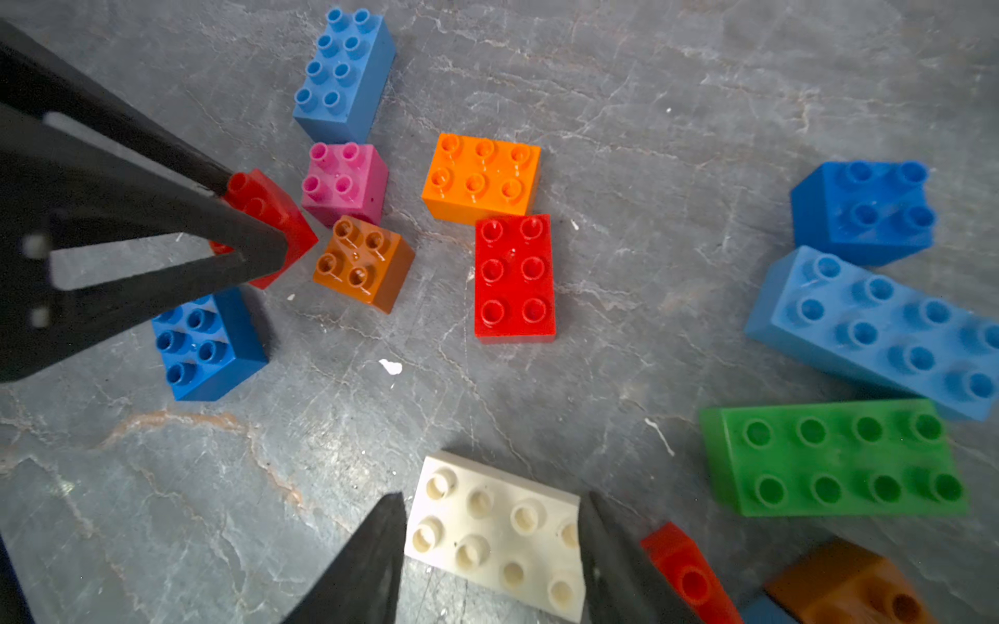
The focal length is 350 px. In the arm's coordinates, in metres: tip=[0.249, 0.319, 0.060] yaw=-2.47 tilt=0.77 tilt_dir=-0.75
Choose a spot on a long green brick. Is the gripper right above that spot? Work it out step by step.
Long green brick: pixel (833, 460)
Spot straight below the gripper: (504, 490)
Offset right in the image ≈ 0.106 m
Offset up in the image ≈ 0.011 m
Image right, in the arm's axes = (cos(yaw), sin(yaw)) = (cos(-2.47), sin(-2.47)) = (-0.783, -0.622)
Image up, in the arm's axes = (-sin(yaw), cos(yaw)) = (0.622, -0.783)
Move = offset right × image right + offset up × image up = 0.106 × (-0.783, -0.622) + 0.011 × (0.622, -0.783) = (-0.076, -0.075) m
Target = tip + move = (0.249, 0.319) + (-0.076, -0.075) = (0.173, 0.244) m
Distance to move = √((-0.076)² + (-0.075)²) = 0.107 m
Lined up (within 0.02 m)? 0.107 ≥ 0.02, so no
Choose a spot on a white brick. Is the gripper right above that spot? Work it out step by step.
White brick: pixel (491, 534)
Spot straight below the gripper: (504, 490)
Offset right in the image ≈ -0.005 m
Offset up in the image ≈ -0.014 m
Image right, in the arm's axes = (cos(yaw), sin(yaw)) = (cos(-2.47), sin(-2.47)) = (-0.783, -0.622)
Image up, in the arm's axes = (-sin(yaw), cos(yaw)) = (0.622, -0.783)
Move = offset right × image right + offset up × image up = -0.005 × (-0.783, -0.622) + (-0.014) × (0.622, -0.783) = (-0.005, 0.014) m
Target = tip + move = (0.249, 0.319) + (-0.005, 0.014) = (0.244, 0.333) m
Distance to move = √((-0.005)² + 0.014²) = 0.015 m
Lined up (within 0.02 m)? 0.015 < 0.02, so yes
